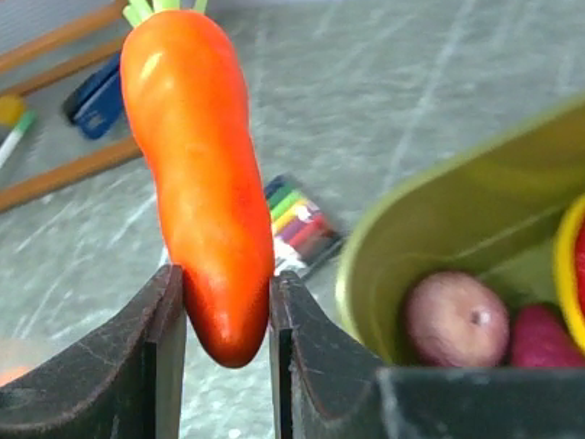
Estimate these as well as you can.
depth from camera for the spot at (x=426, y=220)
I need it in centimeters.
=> 40.5 cm
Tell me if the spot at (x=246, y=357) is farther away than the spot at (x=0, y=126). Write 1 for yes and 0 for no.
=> 0
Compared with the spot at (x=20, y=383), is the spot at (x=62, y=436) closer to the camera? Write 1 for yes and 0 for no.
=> 1
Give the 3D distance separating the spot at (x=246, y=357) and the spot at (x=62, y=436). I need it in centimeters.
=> 7.9 cm
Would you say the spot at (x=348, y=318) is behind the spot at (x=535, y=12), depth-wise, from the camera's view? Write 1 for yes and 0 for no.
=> 0
